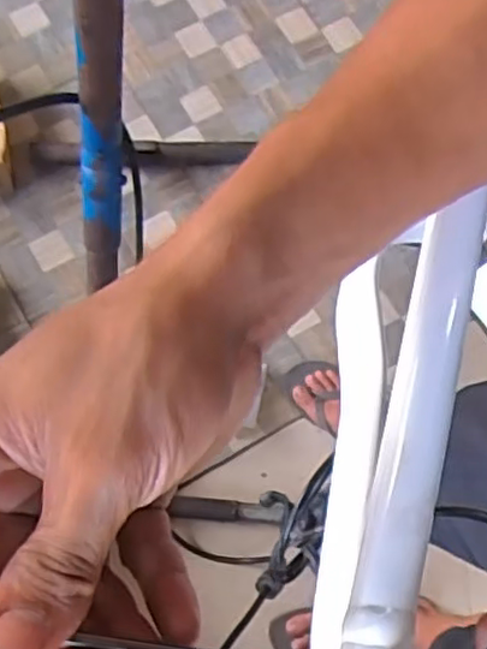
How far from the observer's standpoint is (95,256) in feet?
2.875

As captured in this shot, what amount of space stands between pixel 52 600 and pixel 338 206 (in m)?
0.149

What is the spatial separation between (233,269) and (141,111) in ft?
4.331

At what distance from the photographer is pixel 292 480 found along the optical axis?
128.6 cm

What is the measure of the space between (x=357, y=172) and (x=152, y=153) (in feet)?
3.978

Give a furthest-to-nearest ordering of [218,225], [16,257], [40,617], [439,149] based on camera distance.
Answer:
[16,257]
[439,149]
[218,225]
[40,617]

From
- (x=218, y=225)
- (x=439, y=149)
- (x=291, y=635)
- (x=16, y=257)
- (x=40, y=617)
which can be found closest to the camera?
(x=40, y=617)

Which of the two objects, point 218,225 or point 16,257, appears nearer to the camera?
point 218,225

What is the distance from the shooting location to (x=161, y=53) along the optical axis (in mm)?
1515

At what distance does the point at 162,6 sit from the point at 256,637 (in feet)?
4.001

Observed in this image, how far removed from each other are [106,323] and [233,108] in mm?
1371

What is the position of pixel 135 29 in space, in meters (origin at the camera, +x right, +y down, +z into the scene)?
(-0.218, -0.577, 1.523)

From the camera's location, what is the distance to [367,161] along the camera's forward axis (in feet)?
0.828

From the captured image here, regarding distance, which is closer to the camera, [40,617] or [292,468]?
[40,617]

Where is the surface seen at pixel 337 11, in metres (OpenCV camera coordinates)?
(0.185, -0.632, 1.620)

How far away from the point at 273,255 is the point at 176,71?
136.7 centimetres

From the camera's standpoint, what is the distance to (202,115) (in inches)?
58.93

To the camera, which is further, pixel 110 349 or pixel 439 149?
pixel 439 149

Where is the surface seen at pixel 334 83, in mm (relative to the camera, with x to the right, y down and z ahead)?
(30, -79, 262)

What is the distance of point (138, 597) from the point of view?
0.225 meters

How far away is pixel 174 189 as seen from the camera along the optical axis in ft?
4.700

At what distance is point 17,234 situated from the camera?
1.375 meters

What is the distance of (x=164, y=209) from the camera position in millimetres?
1424
